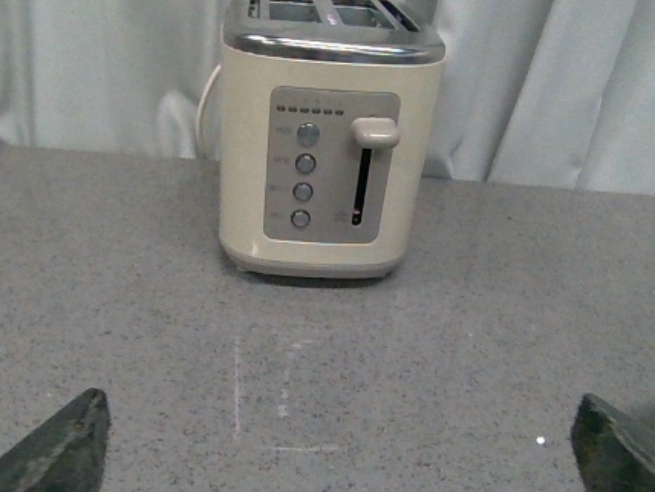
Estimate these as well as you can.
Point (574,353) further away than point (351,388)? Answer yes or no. yes
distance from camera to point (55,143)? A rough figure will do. around 69 centimeters
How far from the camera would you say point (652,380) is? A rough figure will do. around 43 centimeters
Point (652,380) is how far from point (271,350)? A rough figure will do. around 27 centimeters
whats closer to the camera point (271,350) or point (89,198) point (271,350)
